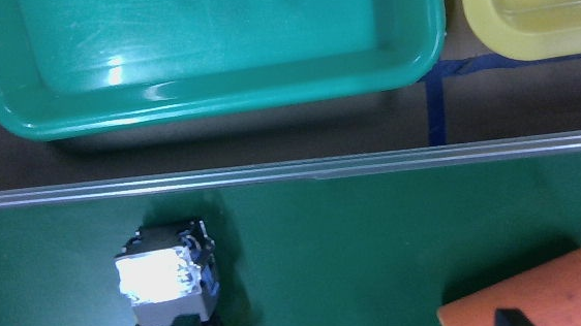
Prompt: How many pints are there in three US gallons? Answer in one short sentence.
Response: There are 24 US pints in three US gallons.

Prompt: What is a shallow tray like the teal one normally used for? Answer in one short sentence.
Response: It is normally used for holding or carrying small items.

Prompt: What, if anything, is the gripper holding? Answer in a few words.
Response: Nothing that can be seen

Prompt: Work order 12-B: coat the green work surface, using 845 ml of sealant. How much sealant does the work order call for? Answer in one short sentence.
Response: The work order calls for 845 ml of sealant.

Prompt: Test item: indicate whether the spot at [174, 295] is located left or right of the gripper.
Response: Left

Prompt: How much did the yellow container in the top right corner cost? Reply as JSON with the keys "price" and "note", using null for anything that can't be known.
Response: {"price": null, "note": "The photo doesn't show what it cost."}

